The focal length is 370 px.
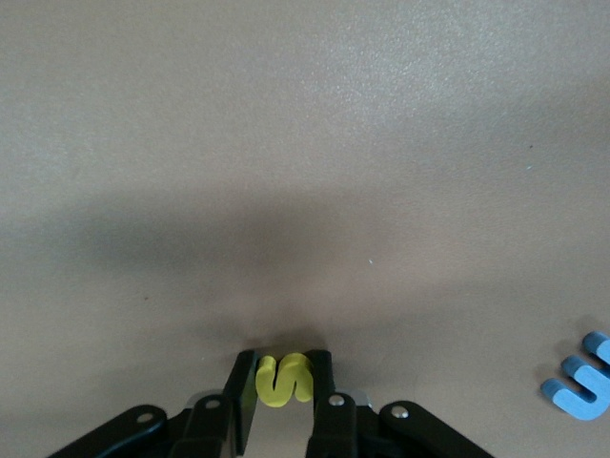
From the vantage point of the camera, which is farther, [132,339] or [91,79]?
[132,339]

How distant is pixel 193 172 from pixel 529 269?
0.455 ft

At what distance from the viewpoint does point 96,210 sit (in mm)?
139

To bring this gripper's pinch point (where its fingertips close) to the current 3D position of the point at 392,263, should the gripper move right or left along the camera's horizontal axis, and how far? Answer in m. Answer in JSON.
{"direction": "right", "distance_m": 0.044}

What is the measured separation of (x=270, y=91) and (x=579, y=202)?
127 millimetres

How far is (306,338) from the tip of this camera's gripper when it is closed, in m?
0.02

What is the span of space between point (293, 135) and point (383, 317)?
8.1cm

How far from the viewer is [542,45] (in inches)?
5.17

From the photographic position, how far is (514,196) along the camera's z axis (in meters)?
0.14

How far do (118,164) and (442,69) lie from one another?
0.12m

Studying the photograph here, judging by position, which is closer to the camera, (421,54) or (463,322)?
(421,54)

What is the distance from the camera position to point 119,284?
146mm

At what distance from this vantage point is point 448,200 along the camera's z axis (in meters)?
0.14

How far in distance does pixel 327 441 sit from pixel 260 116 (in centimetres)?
10.5

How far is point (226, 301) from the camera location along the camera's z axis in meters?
0.15

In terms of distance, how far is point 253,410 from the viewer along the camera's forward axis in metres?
0.15

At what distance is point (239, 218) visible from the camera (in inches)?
5.58

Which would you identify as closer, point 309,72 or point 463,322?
point 309,72

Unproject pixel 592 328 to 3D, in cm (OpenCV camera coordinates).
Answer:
(12.2, 4.1, 15.6)

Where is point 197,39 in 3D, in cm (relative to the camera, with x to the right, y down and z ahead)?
(-3.8, -6.7, 12.7)

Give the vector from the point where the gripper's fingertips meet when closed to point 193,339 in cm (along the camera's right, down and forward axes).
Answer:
(-3.7, -1.8, -1.2)

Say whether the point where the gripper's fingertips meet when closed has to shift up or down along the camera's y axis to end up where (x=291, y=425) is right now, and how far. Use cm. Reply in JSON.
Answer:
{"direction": "down", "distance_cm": 2.3}

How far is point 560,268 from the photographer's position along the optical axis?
15.0cm

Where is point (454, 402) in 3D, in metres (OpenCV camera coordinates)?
(0.065, 0.075, 0.162)

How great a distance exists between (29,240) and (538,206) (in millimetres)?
198
